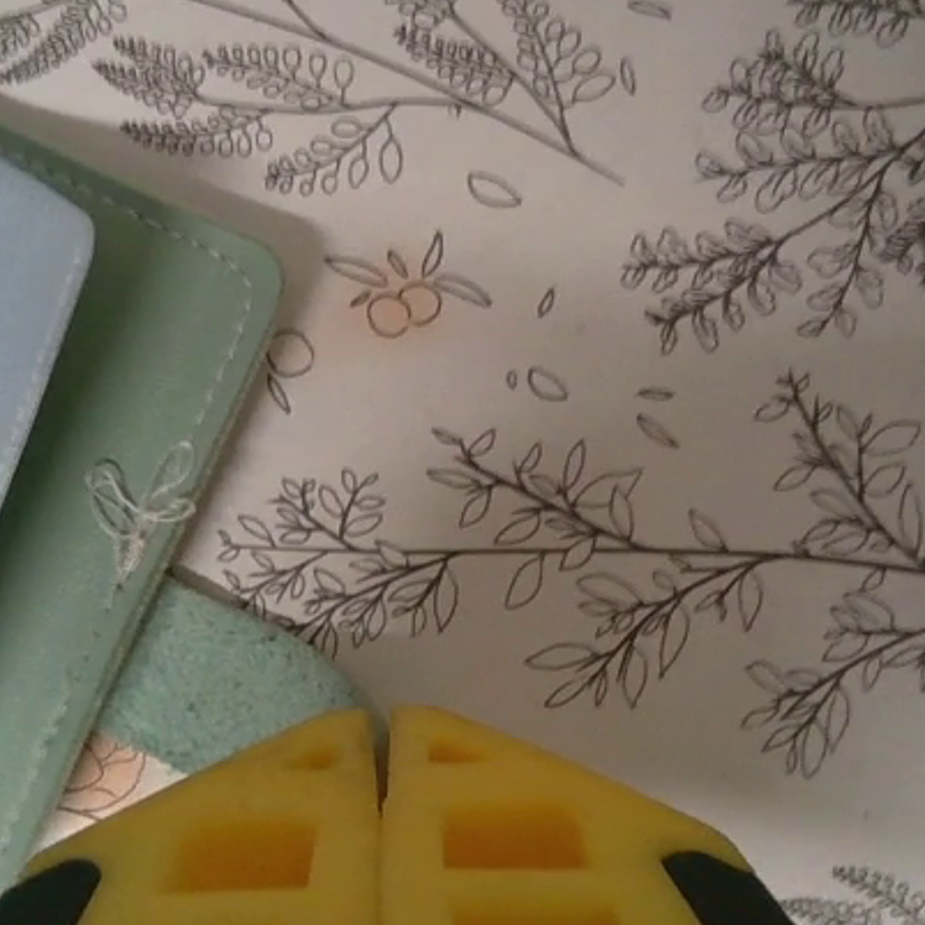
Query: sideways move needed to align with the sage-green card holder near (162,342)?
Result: left 2.6 cm
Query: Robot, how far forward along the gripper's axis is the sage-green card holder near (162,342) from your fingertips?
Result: about 3.3 cm
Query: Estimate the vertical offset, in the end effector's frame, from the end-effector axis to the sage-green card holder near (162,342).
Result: up 3.3 cm
